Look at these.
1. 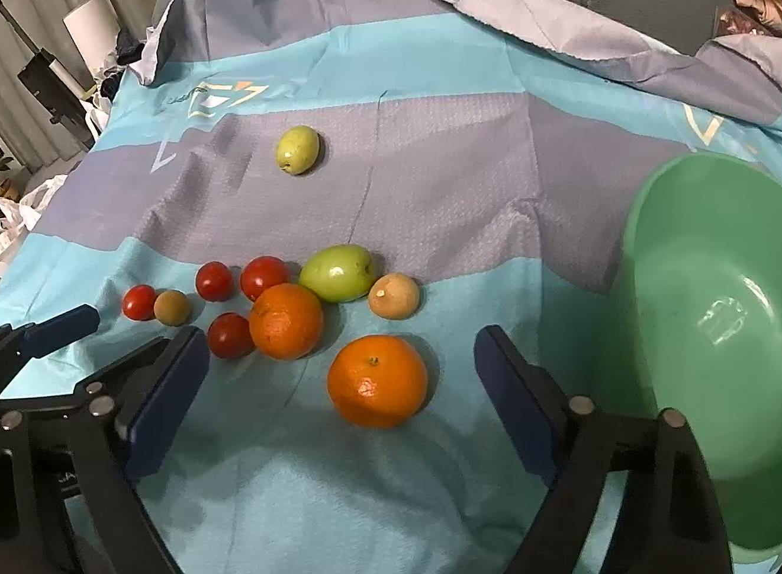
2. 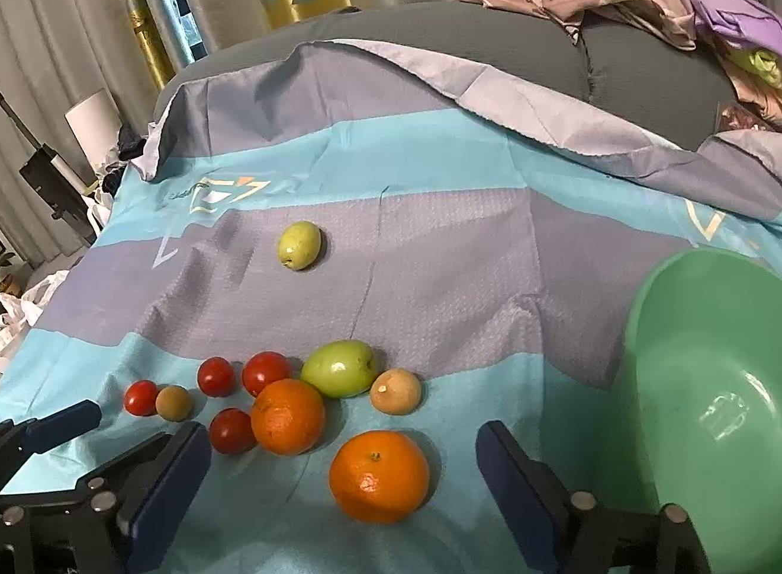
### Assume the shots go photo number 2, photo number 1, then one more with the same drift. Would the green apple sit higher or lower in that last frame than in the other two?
higher

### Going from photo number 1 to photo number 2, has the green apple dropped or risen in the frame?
dropped

